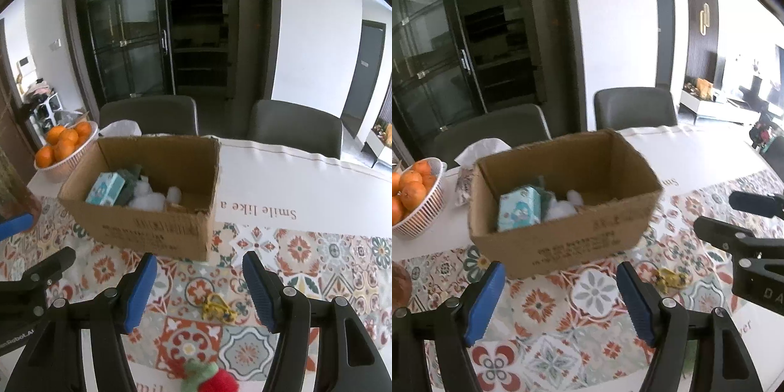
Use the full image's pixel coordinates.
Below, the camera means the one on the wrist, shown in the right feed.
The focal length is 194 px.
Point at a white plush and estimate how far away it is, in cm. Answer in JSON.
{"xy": [562, 208], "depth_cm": 32.2}
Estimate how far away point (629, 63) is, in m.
1.01
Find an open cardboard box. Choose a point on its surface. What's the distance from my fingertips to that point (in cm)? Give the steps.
Where the fingertips would meet: at (560, 264), depth ≈ 13.1 cm
Open cardboard box: at (562, 243), depth ≈ 24.0 cm
Ahead = object depth - fingertip depth = 24.0 - 13.1 = 10.9 cm
Right of the fingertips ≈ 0.4 cm
Down from the fingertips ≈ 0.1 cm
Distance = sqrt(ahead^2 + right^2 + down^2) = sqrt(10.9^2 + 0.4^2 + 0.1^2) = 10.9 cm
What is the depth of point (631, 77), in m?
1.10
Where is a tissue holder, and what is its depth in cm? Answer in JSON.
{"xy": [480, 152], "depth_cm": 39.6}
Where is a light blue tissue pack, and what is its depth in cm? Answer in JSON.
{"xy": [519, 213], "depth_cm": 24.2}
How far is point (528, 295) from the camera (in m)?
0.30
